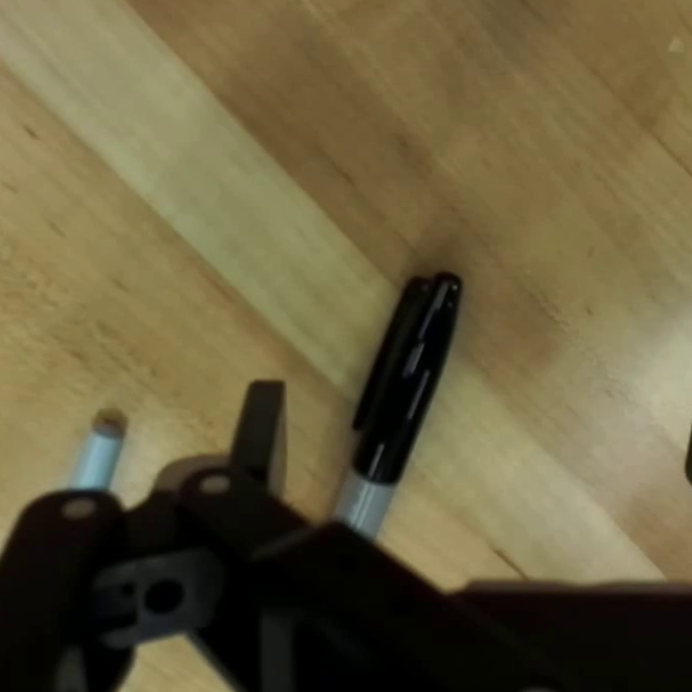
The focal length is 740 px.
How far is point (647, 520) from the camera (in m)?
0.20
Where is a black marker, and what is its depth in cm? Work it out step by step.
Location: (395, 399)
Endpoints: (365, 388), (427, 411)
Span in the image = sqrt((427 - 365)^2 + (411 - 388)^2) = 66 px
Real span: about 1.5 cm
Distance from the camera = focal length * real span / span in the image = 740 * 1.5 / 66 = 16.8 cm
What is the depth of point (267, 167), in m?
0.16
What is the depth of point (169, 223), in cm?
16.3
